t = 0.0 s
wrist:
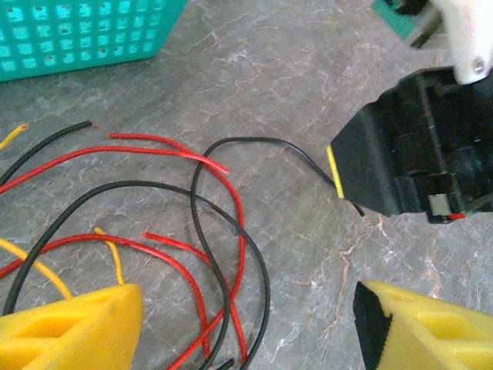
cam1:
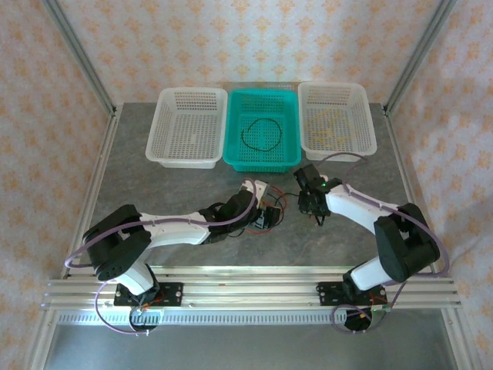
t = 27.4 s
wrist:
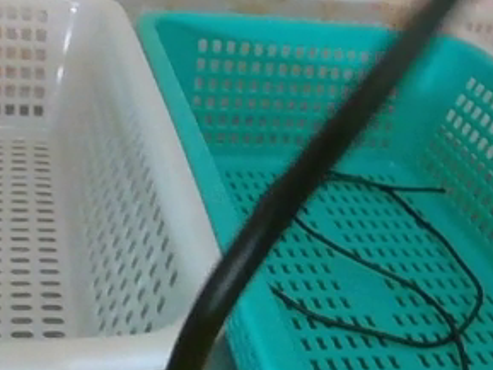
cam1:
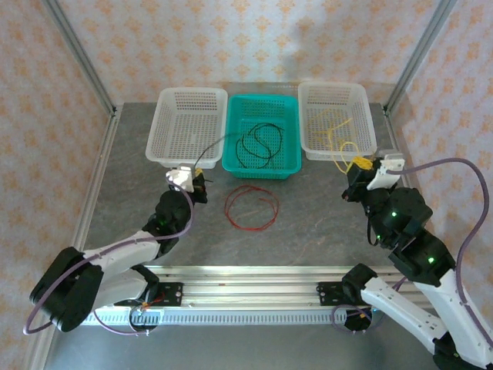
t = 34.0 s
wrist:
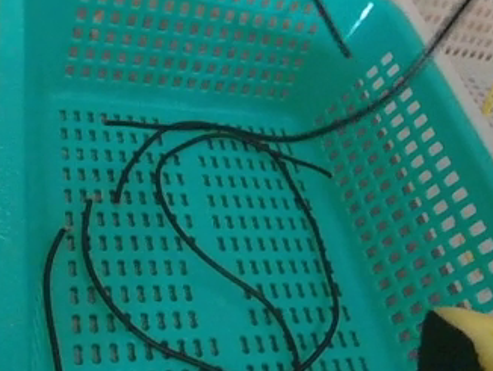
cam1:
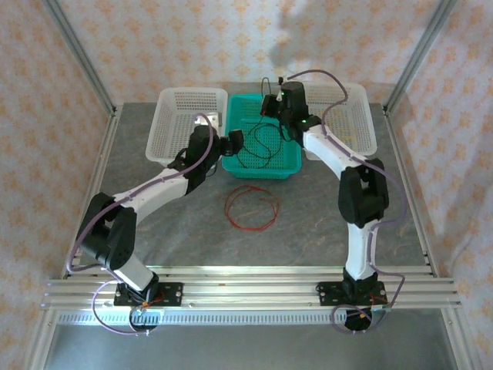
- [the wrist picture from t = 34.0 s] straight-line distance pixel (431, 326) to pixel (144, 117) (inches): 12.6
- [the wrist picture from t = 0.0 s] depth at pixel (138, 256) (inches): 6.8
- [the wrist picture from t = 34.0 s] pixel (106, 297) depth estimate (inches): 11.9
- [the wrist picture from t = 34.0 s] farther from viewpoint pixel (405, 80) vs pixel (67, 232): pixel (405, 80)
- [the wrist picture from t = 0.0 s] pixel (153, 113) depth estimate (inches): 8.5
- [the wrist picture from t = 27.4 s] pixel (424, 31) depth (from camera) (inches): 2.2
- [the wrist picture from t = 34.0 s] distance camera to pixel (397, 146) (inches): 15.0
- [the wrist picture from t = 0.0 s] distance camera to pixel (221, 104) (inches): 9.5
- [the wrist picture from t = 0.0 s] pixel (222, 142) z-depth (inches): 8.6
